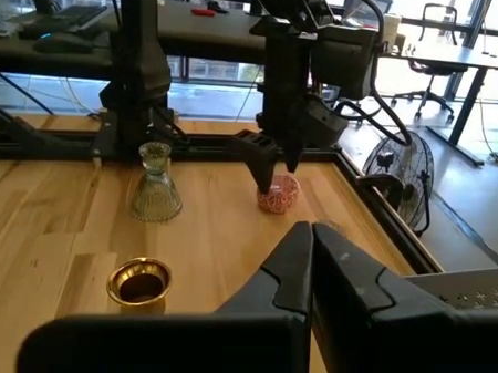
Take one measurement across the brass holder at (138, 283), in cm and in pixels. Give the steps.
Physical size ≈ 3.1 cm
Opposite edges: (106, 286), (169, 286)
Apparent size = 169 - 106 = 63 px
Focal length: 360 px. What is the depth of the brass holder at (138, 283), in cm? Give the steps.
Depth = focal length × physical size / apparent size = 360 × 3.1 / 63 = 17.7 cm
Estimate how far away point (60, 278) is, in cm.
37.2
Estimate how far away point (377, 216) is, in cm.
55.4
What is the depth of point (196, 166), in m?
0.610
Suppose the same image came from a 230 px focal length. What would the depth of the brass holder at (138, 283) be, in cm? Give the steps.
Depth = focal length × physical size / apparent size = 230 × 3.1 / 63 = 11.3 cm
